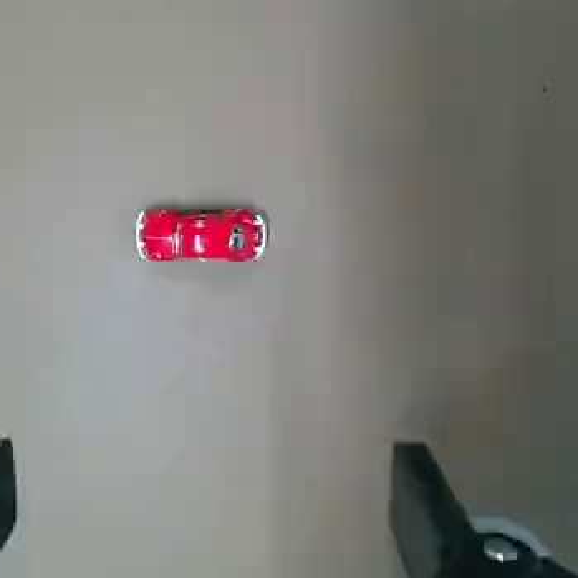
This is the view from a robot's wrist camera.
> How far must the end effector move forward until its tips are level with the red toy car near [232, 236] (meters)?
0.417 meters
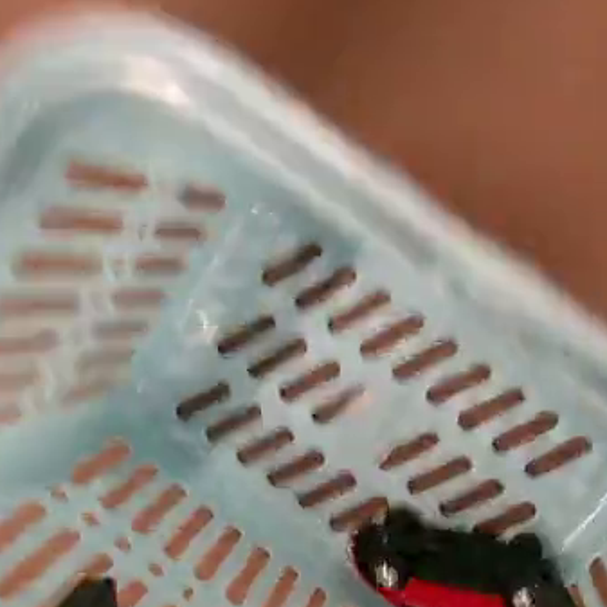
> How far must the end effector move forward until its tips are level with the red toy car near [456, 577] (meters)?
0.207 meters
